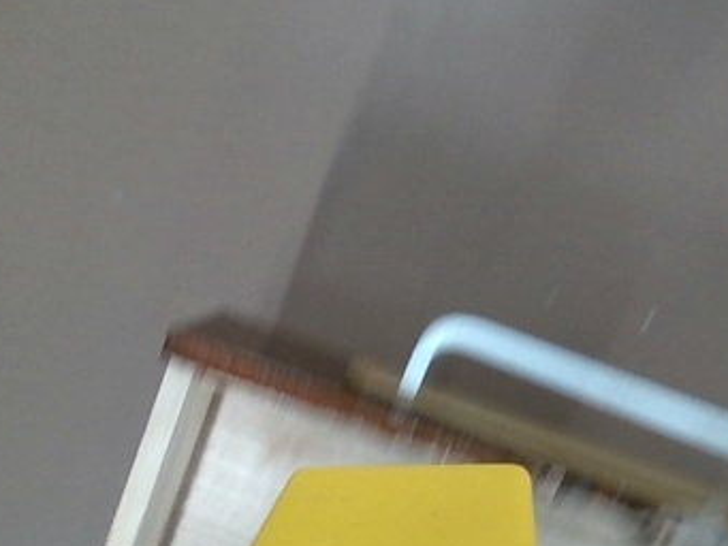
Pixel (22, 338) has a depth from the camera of 47 cm.
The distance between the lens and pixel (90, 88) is 45 cm.
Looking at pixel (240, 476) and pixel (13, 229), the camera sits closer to pixel (240, 476).
